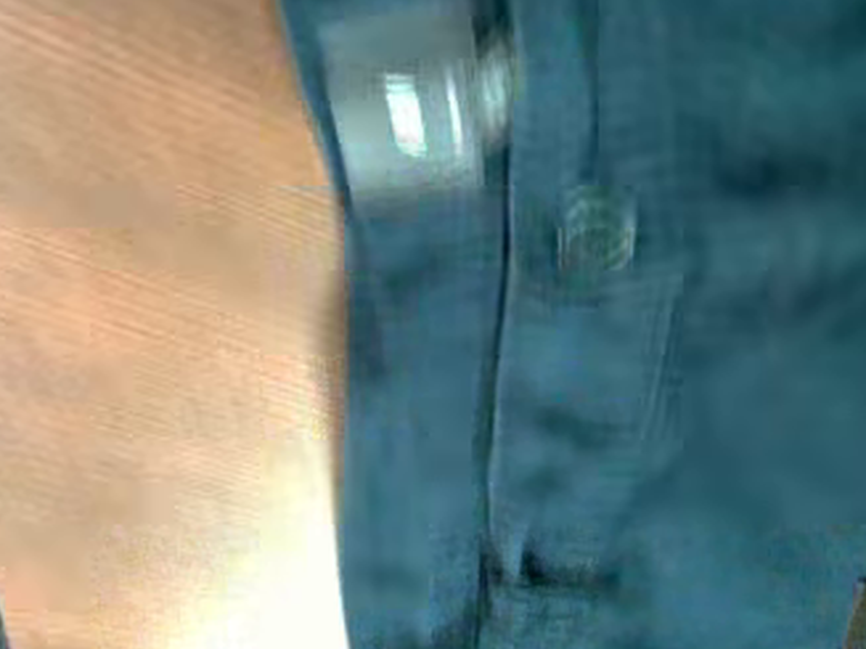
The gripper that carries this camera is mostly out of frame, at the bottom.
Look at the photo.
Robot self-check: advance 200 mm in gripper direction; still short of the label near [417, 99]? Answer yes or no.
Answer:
no
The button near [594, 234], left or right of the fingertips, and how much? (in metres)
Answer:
That's 0.039 m right.
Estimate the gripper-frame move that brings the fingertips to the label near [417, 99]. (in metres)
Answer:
It's 0.003 m left, 0.035 m up and 0.116 m forward in the gripper's frame.
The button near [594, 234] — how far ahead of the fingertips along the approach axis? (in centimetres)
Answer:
12.5 cm ahead.
